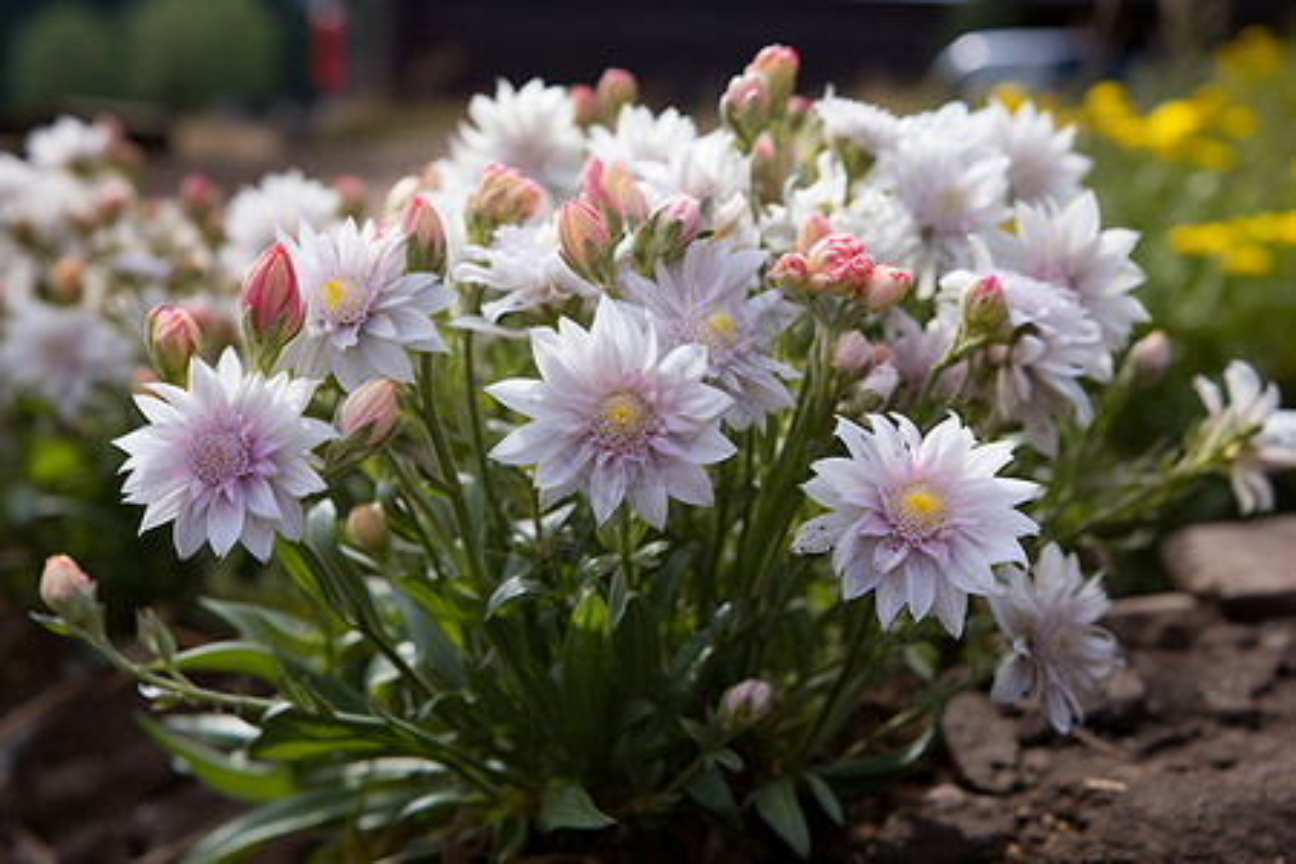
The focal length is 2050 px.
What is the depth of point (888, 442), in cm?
46.3
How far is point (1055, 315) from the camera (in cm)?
51.4
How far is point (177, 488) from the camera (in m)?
0.458
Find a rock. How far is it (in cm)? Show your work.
Pixel: (980, 741)
Edge pixels: (957, 695), (1003, 790)
Size in the image = √((1003 − 957)² + (790 − 695)²) = 106 px
Actual size ≈ 3.2 cm
Depth = focal length × actual size / size in the image = 2050 × 3.2 / 106 = 61.9 cm
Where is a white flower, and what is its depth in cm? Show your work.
Pixel: (614, 419)
Edge pixels: (499, 381), (721, 459)
Size in the image = √((721 − 499)² + (459 − 381)²) = 235 px
Actual size ≈ 5.3 cm
Depth = focal length × actual size / size in the image = 2050 × 5.3 / 235 = 46.2 cm
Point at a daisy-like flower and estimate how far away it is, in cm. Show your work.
Pixel: (917, 516)
Edge pixels: (802, 488), (1035, 531)
Size in the image = √((1035 − 802)² + (531 − 488)²) = 237 px
Actual size ≈ 5.4 cm
Depth = focal length × actual size / size in the image = 2050 × 5.4 / 237 = 46.7 cm
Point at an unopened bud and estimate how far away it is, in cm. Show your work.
Pixel: (586, 243)
Edge pixels: (571, 200), (603, 283)
Size in the image = √((603 − 571)² + (283 − 200)²) = 89 px
Actual size ≈ 2.1 cm
Depth = focal length × actual size / size in the image = 2050 × 2.1 / 89 = 48.4 cm
